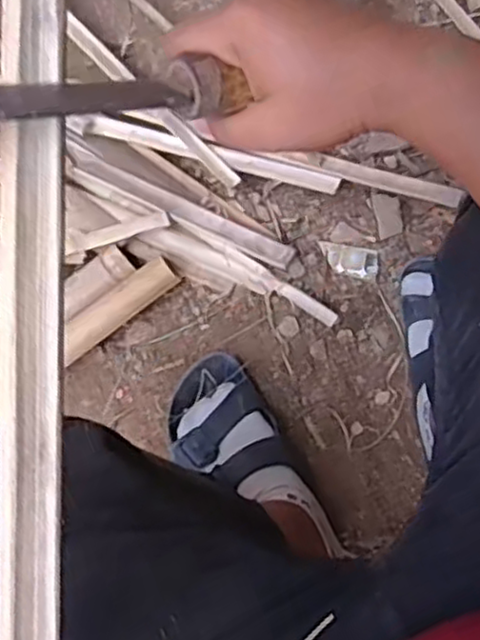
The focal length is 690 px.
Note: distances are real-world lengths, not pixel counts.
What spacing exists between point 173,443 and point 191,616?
14.51 inches

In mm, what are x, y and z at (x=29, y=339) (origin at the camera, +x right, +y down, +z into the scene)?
(-88, 6, 328)

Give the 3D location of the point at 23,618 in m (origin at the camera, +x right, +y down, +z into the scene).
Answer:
(-0.087, 0.124, 0.337)

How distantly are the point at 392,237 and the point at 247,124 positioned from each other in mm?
500

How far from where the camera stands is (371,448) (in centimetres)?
79.0

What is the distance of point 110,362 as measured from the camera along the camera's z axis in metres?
0.865

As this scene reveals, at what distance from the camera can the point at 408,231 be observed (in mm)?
814

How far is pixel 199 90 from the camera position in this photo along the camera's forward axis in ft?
1.089

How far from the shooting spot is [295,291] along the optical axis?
2.614ft

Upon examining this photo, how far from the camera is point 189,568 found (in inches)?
17.03

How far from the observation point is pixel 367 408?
795mm

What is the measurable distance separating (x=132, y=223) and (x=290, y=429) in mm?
301

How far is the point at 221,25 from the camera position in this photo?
0.329m

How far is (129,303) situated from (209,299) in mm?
92

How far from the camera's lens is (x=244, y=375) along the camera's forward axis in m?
0.802

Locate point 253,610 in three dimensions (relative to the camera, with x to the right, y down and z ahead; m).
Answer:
(0.012, 0.164, 0.429)
